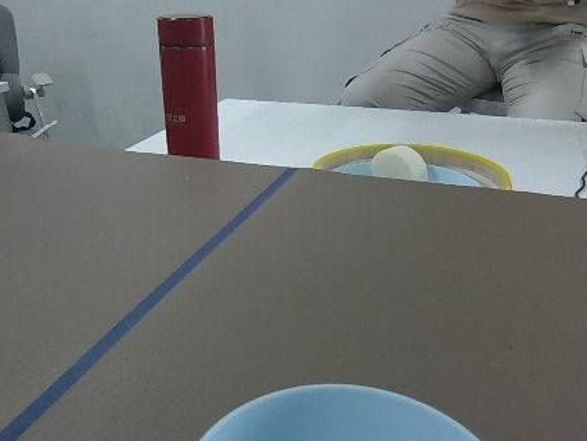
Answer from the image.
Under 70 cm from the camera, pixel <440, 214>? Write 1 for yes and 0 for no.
1
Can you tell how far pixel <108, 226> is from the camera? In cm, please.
49.6
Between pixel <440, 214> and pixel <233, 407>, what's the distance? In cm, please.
27.2
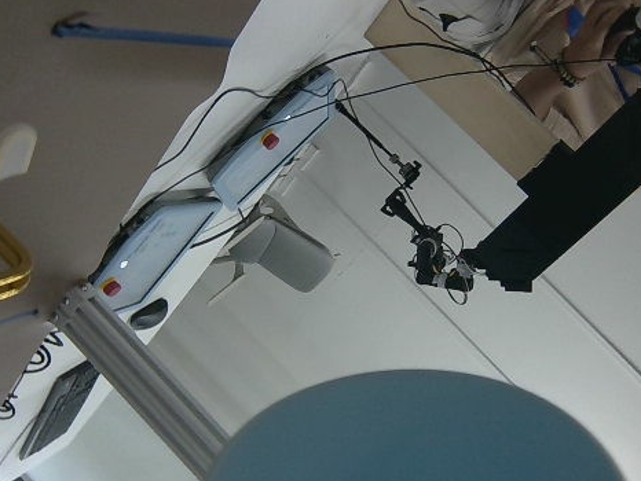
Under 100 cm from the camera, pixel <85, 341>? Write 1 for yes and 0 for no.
1
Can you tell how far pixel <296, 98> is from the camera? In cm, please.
110.9
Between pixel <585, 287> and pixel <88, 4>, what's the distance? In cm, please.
225.9
